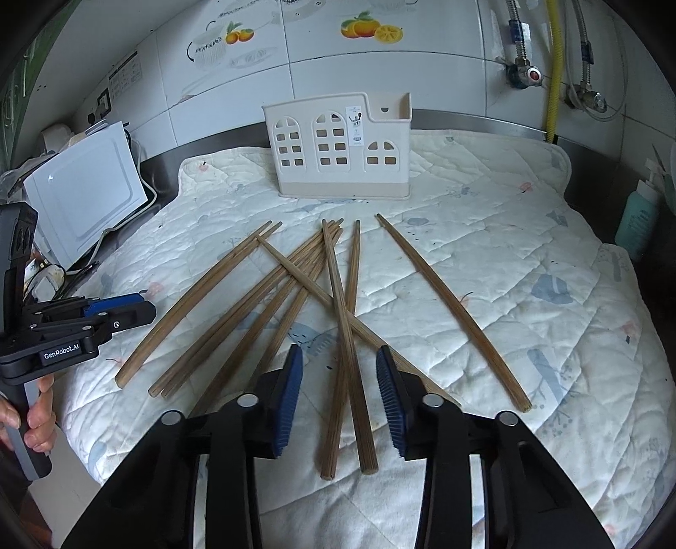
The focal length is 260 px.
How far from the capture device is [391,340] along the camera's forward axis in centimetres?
15.9

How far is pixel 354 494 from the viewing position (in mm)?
93

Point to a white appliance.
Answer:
(85, 194)

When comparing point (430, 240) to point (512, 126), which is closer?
point (430, 240)

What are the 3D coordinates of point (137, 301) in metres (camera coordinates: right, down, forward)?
(-0.172, 0.012, 0.176)

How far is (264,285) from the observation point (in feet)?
0.681

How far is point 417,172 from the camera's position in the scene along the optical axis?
1.239 feet

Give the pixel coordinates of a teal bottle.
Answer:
(637, 220)

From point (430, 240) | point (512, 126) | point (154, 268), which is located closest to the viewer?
point (430, 240)

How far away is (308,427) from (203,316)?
128 mm

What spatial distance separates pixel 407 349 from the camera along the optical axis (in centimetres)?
15.2

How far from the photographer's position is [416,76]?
0.975 ft

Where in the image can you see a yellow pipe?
[556,68]

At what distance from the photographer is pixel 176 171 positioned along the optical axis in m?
0.513

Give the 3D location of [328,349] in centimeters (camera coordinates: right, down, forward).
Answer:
(-0.5, 3.9, 16.0)

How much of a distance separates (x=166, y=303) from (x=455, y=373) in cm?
24.8

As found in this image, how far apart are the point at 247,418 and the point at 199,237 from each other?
0.298 meters

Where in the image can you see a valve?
[524,71]

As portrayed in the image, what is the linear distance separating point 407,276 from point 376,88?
341 mm

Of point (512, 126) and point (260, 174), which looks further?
point (260, 174)

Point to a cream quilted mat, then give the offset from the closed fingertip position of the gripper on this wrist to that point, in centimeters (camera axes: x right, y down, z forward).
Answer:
(485, 236), offset (15.4, -9.0, 10.8)

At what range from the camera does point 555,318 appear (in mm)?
145
